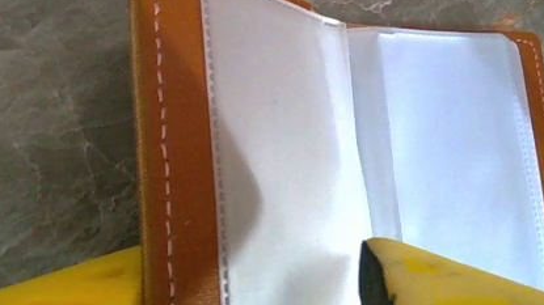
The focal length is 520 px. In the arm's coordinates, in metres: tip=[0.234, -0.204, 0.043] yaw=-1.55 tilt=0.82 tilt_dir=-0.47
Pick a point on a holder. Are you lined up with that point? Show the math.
Holder: at (172, 156)
Spot straight below the gripper: (262, 267)
Gap right in the image ≈ -0.020 m
Gap up in the image ≈ 0.018 m
Image right, in the arm's axes = (cos(yaw), sin(yaw)) = (cos(-1.55), sin(-1.55)) = (0.021, -1.000)
Image up, in the arm's axes = (-sin(yaw), cos(yaw)) = (1.000, 0.021)
Move = gap right * image right + gap up * image up = -0.020 * (0.021, -1.000) + 0.018 * (1.000, 0.021) = (0.018, 0.020) m
Goal = tip + move = (0.234, -0.204) + (0.018, 0.020) = (0.252, -0.184) m
Length of the move = sqrt(0.018^2 + 0.020^2) = 0.027 m
Lined up (within 0.02 m)? 0.027 >= 0.02, so no
